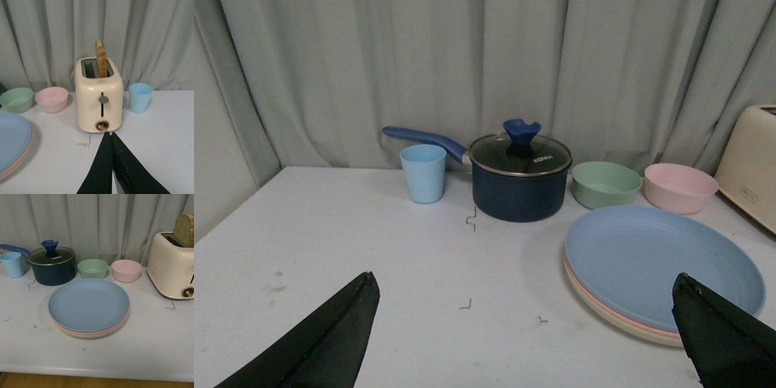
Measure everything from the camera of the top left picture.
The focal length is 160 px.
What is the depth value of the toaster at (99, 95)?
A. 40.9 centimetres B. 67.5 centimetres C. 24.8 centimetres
A

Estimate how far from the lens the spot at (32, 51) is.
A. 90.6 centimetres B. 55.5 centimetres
B

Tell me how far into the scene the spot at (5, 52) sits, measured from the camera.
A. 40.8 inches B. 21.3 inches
B

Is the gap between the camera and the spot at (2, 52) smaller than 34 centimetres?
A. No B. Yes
A

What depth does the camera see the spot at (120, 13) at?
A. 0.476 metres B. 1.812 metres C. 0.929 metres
A

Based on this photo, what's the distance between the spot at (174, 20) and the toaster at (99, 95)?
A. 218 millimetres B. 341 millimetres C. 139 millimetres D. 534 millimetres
B

